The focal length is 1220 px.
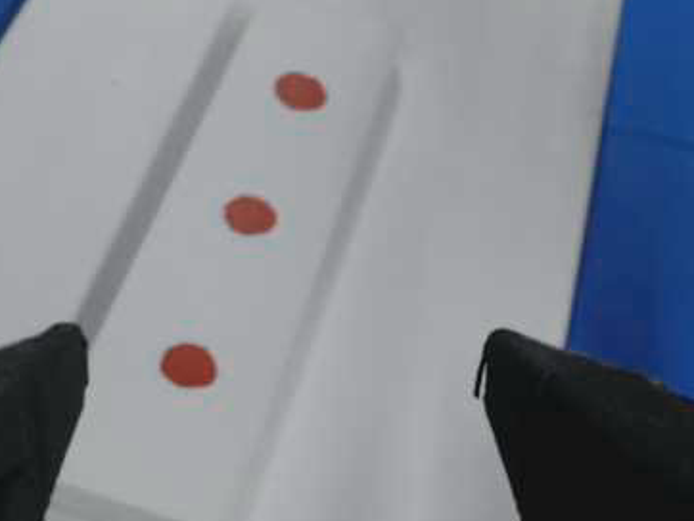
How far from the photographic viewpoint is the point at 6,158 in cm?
41.4

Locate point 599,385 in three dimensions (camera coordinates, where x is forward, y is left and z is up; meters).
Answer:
(0.133, -0.027, -0.014)

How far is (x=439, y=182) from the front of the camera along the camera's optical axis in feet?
1.46

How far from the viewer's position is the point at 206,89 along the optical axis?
0.45 metres

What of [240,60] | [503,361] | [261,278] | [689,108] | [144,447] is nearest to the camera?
[503,361]

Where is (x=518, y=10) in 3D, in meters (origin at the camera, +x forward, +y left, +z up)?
(0.510, -0.070, 0.102)

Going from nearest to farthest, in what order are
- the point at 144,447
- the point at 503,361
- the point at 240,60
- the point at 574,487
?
the point at 574,487, the point at 503,361, the point at 144,447, the point at 240,60

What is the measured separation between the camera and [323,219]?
0.40 meters

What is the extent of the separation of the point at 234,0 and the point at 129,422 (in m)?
0.20

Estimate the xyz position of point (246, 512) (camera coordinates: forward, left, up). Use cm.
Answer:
(34.9, 2.9, -7.3)

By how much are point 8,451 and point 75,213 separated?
28.0 centimetres

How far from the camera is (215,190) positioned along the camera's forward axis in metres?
0.40

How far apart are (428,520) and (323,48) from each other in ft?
0.60

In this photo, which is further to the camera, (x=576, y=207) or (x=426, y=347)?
(x=576, y=207)

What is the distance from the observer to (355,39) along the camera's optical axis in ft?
1.50

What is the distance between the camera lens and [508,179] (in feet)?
1.48

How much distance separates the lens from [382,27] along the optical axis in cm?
46.6

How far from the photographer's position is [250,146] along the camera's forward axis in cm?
41.6

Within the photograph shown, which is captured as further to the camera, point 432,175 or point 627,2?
point 627,2

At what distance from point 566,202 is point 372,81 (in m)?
0.08

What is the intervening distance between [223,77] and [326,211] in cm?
8.2

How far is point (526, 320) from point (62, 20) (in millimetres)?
206

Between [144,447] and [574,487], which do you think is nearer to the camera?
[574,487]
